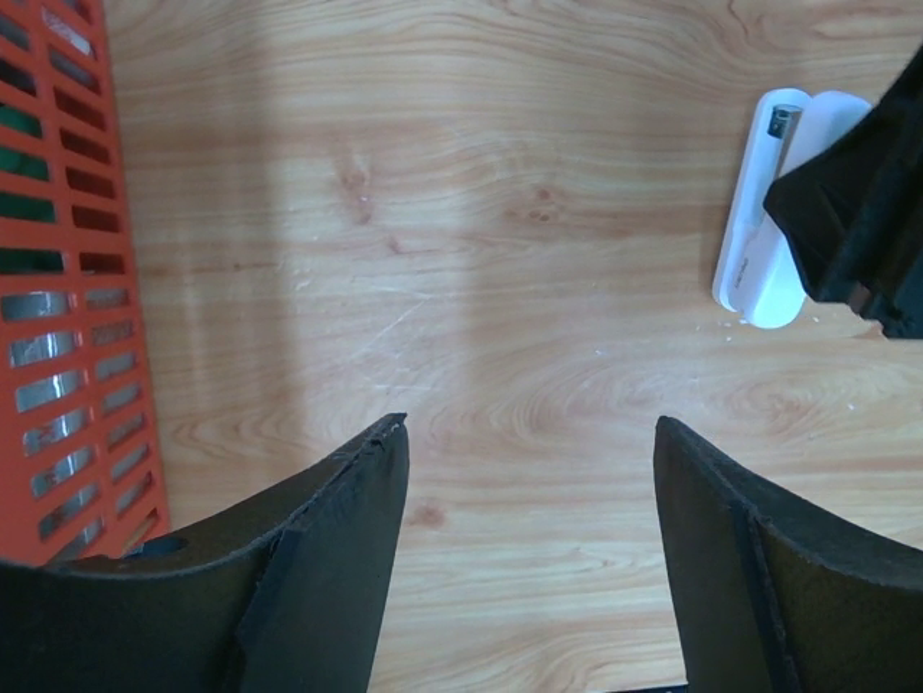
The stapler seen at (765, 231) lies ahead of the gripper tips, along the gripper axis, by 5.5 inches.
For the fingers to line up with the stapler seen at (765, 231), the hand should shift 4.1 inches right.
